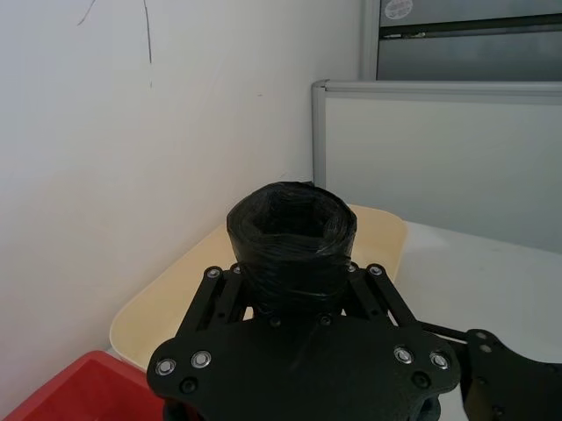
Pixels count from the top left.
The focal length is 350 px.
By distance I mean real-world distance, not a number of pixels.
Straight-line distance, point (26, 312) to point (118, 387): 5 inches.
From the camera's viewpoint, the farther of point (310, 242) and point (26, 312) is point (26, 312).
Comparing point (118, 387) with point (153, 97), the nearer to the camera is point (118, 387).
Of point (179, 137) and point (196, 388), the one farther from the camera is point (179, 137).
